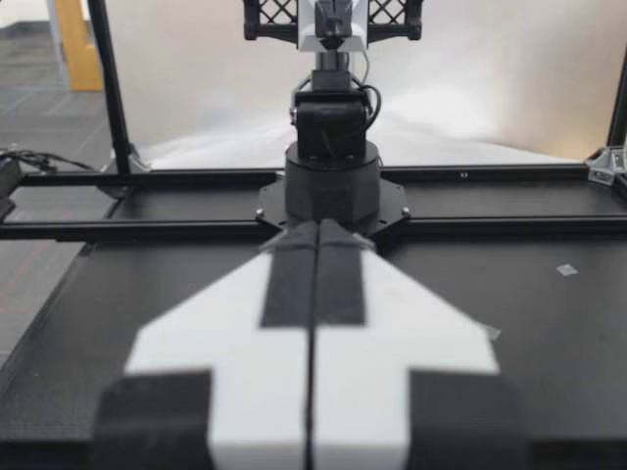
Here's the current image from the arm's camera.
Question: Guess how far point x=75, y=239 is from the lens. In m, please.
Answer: 0.85m

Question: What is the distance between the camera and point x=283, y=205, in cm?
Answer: 82cm

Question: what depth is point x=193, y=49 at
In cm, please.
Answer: 94cm

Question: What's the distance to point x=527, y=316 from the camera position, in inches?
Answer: 26in

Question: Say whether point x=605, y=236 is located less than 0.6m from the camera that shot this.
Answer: No

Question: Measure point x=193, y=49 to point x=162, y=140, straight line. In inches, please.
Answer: 6in

